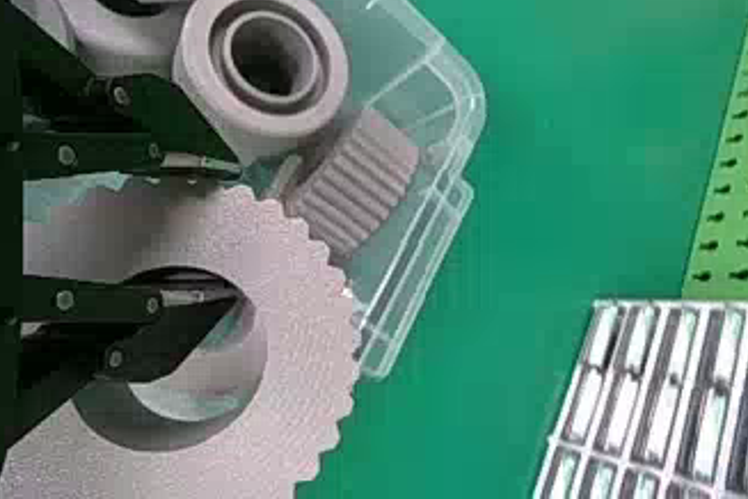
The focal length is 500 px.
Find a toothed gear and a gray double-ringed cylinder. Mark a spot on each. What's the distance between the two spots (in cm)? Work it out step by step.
Toothed gear: at (344, 200), depth ≈ 32.3 cm
Gray double-ringed cylinder: at (261, 69), depth ≈ 34.1 cm
Offset in the image plane ≈ 11.0 cm
Depth offset = 34.1 − 32.3 = 1.8 cm
Straight-line distance = √(offset in the image plane² + depth offset²) = √(11.0² + 1.8²) = 11.1 cm
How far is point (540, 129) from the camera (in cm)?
57.6
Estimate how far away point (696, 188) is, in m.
0.73
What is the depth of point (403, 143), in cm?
34.8
